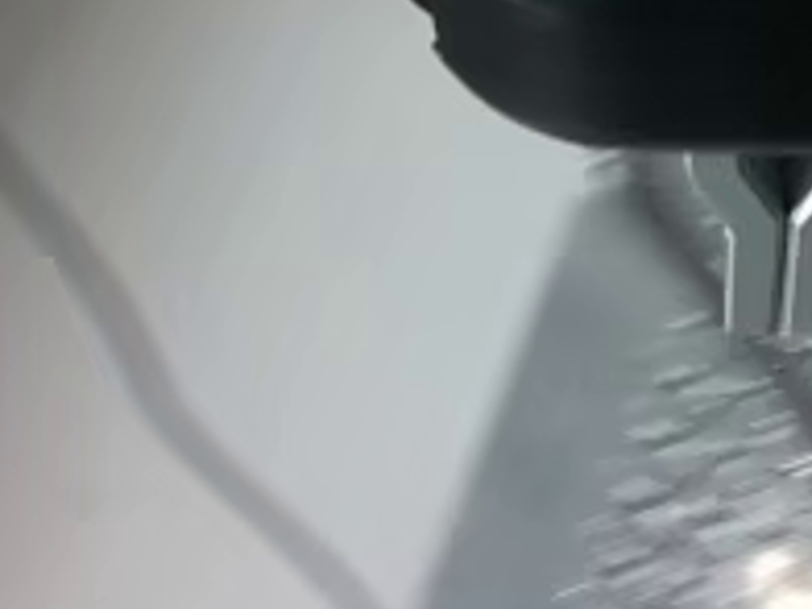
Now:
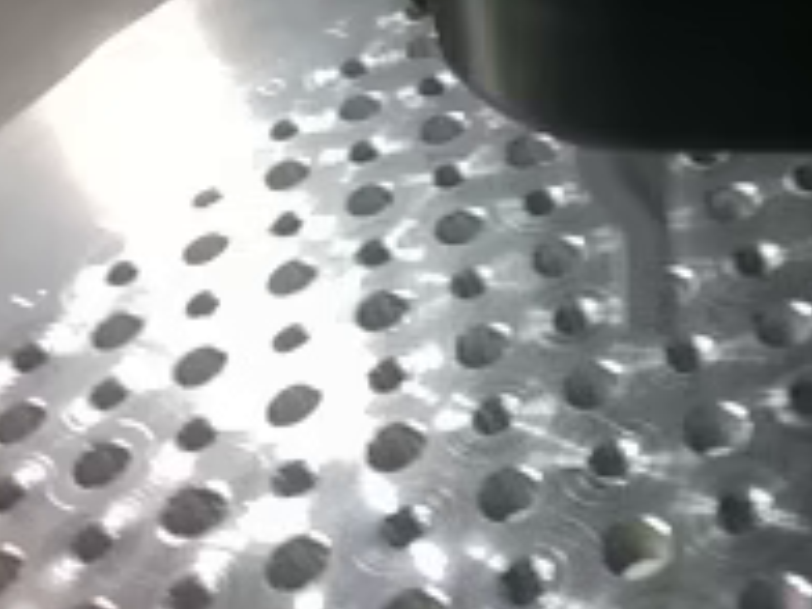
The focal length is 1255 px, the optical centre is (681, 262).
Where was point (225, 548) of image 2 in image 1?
out of view
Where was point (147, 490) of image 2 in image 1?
out of view
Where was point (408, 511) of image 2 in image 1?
out of view
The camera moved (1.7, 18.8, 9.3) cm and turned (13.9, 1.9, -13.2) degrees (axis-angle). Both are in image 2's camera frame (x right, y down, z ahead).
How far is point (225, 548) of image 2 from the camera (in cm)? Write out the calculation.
Same point in image 1: out of view, so can't triangulate
Depth ≈ 17.0 cm
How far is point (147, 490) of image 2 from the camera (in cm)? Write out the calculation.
Same point in image 1: out of view, so can't triangulate
Depth ≈ 18.0 cm
